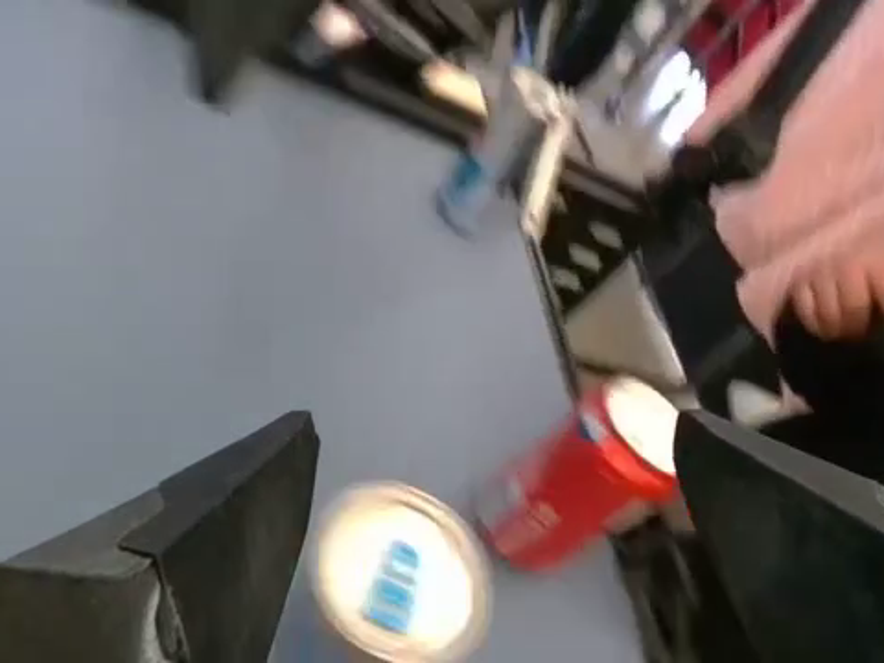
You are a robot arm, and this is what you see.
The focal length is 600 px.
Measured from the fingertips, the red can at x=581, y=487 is 211 millimeters away.
